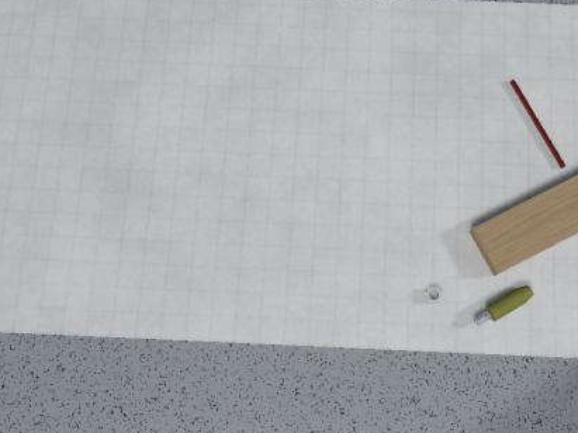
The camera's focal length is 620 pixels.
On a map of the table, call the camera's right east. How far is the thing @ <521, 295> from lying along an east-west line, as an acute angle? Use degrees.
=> 29°
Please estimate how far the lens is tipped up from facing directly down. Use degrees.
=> 15°
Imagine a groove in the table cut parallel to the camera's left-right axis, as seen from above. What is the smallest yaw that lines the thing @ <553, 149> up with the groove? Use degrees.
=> 64°
